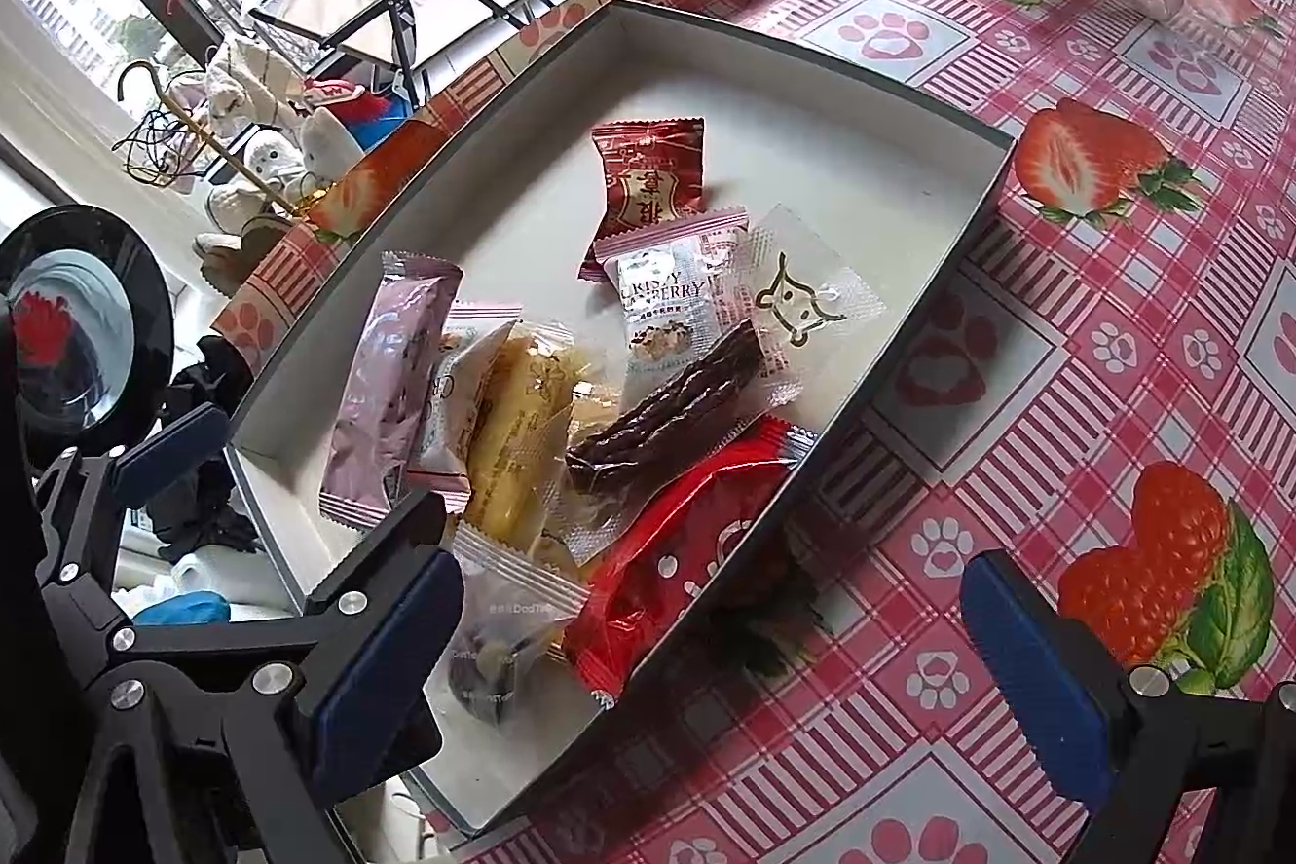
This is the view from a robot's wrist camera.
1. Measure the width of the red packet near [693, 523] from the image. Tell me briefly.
The estimated width of the red packet near [693, 523] is 1.0 inches.
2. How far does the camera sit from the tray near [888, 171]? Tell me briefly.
The camera sees the tray near [888, 171] at a depth of 8.5 inches.
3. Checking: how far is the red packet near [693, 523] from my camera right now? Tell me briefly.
Relative to the camera, the red packet near [693, 523] sits at a depth of 6.1 inches.
